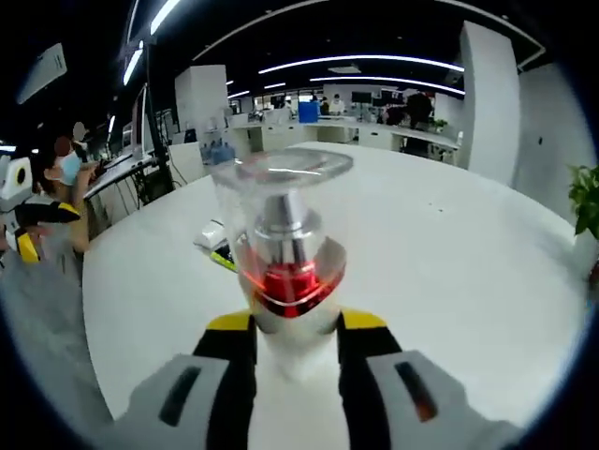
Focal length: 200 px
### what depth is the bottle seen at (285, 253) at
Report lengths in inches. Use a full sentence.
The bottle seen at (285, 253) lies at roughly 2.4 inches from the camera.

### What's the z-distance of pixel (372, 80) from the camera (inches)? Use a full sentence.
From the lens, pixel (372, 80) is about 165.2 inches away.

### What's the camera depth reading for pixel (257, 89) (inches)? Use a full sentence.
The camera is separated from pixel (257, 89) by 185.6 inches.

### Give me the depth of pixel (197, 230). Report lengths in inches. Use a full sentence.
The distance between the camera and pixel (197, 230) comes out to 13.1 inches.

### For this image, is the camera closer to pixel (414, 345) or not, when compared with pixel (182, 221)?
yes

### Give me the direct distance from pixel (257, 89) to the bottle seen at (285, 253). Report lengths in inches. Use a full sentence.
In the real scene, pixel (257, 89) and the bottle seen at (285, 253) are separated by 245.0 inches, point to point.

